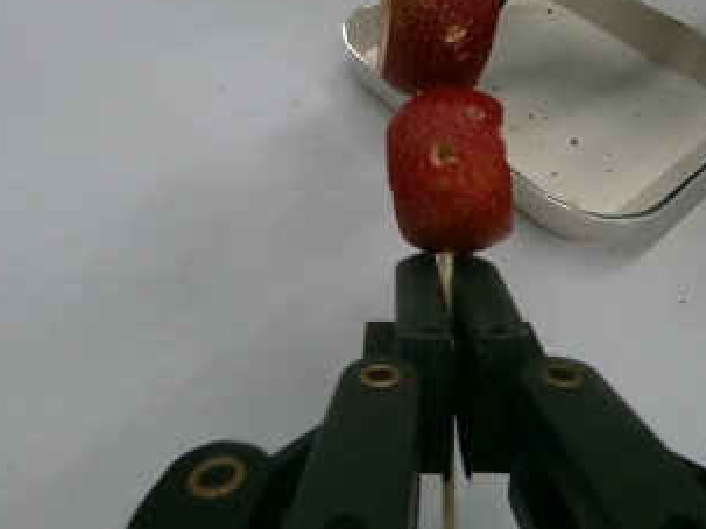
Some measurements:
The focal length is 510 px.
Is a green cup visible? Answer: nope
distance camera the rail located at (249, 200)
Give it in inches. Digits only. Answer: not in this picture
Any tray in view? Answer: yep
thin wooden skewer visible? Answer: yep
